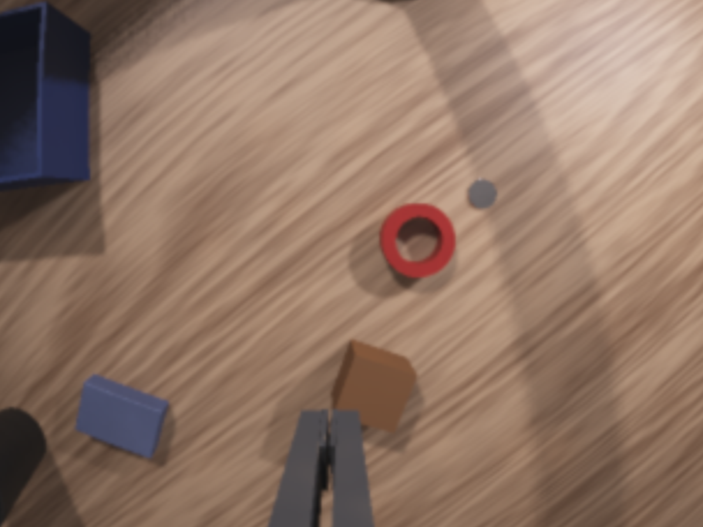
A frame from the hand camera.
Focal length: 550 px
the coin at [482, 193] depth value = 38.0 cm
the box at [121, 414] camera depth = 35.9 cm
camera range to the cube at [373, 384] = 34.7 cm
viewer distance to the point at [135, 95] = 35.8 cm
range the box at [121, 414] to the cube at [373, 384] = 18.3 cm
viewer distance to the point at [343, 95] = 36.9 cm
